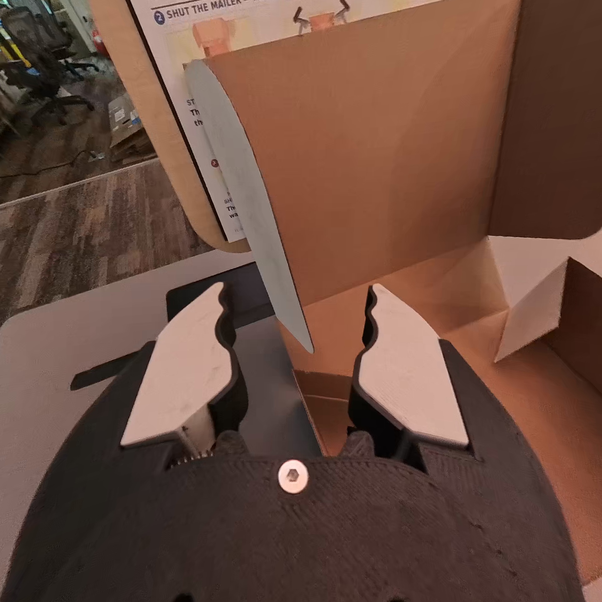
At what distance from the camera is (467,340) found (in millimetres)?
328

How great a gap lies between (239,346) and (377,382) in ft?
1.009

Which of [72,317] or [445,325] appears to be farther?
[72,317]

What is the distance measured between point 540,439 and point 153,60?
0.489 meters

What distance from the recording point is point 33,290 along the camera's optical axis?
58.89 inches

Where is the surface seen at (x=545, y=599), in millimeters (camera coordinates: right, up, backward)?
(38, -46, -39)

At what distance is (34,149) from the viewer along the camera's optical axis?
2683 millimetres

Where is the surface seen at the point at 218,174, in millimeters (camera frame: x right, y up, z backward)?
(-78, 118, -236)

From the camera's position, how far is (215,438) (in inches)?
2.74

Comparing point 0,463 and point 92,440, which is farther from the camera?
point 0,463

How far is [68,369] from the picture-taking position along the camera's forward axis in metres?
0.362

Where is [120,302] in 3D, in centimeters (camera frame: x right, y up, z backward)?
(-30.2, -0.2, -42.3)

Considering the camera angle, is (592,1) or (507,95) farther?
(507,95)

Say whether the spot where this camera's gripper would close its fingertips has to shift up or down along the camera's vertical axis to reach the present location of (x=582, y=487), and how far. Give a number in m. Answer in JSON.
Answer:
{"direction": "down", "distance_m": 0.186}

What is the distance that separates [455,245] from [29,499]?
0.582 m

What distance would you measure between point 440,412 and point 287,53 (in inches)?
10.19

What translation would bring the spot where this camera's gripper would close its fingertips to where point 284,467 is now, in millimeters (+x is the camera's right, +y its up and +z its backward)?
(-3, -43, 92)

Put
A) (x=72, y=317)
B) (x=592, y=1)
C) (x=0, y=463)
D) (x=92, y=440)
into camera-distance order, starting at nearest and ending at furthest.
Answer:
(x=92, y=440), (x=592, y=1), (x=0, y=463), (x=72, y=317)

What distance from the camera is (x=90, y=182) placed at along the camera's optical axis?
2.147 m

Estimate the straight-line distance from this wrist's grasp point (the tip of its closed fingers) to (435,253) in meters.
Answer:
0.256

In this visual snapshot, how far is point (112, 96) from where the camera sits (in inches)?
134.57

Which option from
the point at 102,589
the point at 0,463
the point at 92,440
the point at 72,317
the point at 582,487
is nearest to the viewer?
the point at 102,589

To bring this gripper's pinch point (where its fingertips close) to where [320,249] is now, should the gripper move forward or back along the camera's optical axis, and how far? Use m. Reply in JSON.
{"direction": "forward", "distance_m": 0.131}

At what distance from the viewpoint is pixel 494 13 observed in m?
0.222

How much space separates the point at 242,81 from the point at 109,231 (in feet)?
6.595

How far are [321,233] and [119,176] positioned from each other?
2633mm

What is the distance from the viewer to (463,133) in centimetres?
26.3
